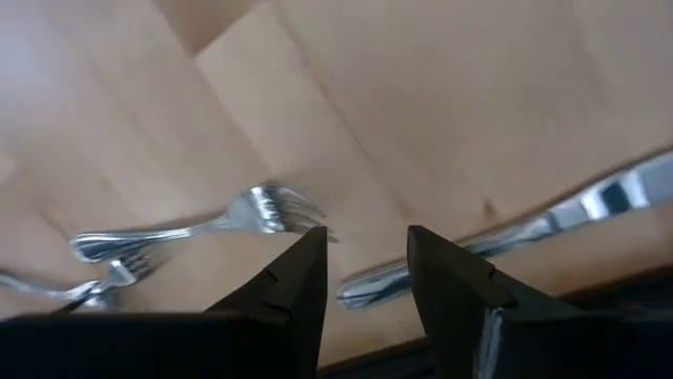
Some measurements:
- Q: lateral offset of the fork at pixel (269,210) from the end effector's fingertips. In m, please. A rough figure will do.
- left 0.05 meters
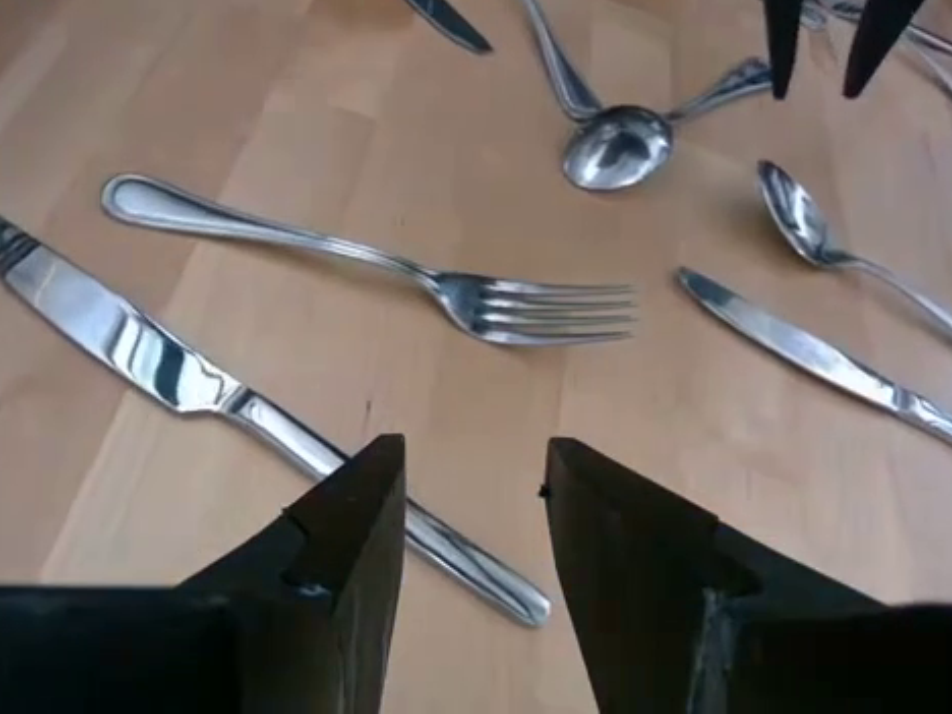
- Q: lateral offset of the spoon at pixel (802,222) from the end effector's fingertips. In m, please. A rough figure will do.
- right 0.17 meters
